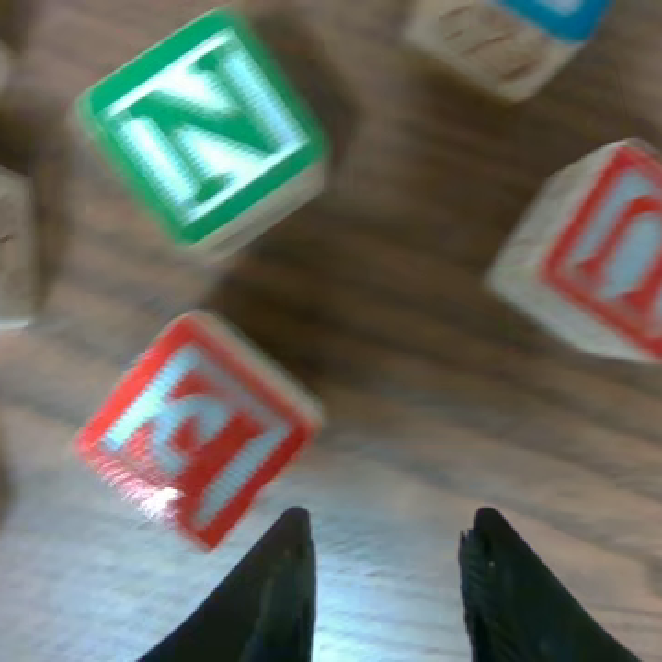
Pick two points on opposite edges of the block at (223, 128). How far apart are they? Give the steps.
Actual size ≈ 3.1 cm
Endpoints: (132, 191), (288, 84)
Size in the image = sqrt((288 - 132)^2 + (191 - 84)^2) = 189 px
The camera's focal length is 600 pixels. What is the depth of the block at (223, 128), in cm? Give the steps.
Distance from the camera = focal length * actual size / size in the image = 600 * 3.1 / 189 = 9.8 cm
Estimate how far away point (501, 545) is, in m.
0.079
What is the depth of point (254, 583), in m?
0.071
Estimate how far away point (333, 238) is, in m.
0.129
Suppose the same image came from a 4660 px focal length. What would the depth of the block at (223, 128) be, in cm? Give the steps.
Distance from the camera = focal length * actual size / size in the image = 4660 * 3.1 / 189 = 76.4 cm
